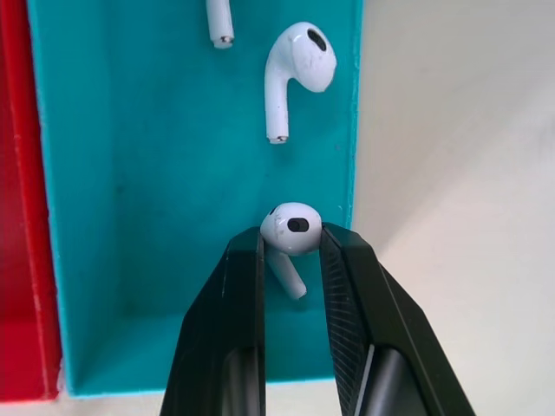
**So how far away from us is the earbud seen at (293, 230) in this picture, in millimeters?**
93 millimeters.

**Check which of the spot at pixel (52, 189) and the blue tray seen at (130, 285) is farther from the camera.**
The blue tray seen at (130, 285).

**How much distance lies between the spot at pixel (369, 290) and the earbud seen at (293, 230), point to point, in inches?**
1.3 inches.

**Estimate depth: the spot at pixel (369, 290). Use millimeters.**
66 millimeters.

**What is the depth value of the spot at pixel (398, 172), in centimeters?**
11.5 centimeters.

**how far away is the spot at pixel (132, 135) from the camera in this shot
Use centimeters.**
10.0 centimeters.

